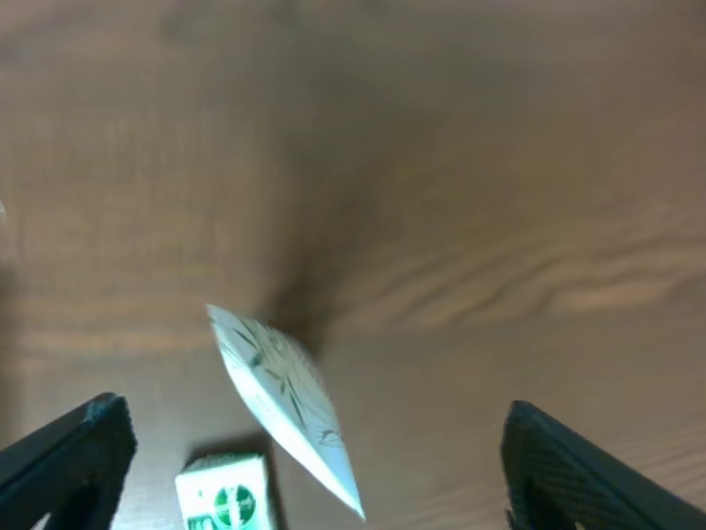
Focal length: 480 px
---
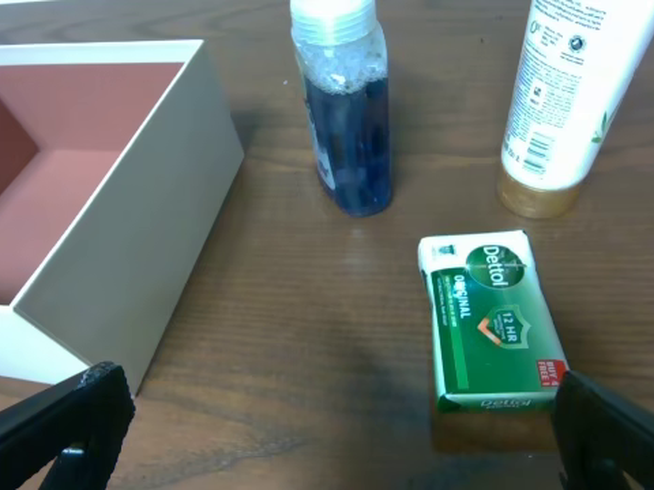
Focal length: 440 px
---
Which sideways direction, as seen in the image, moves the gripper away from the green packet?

left

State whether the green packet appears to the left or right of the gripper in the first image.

left

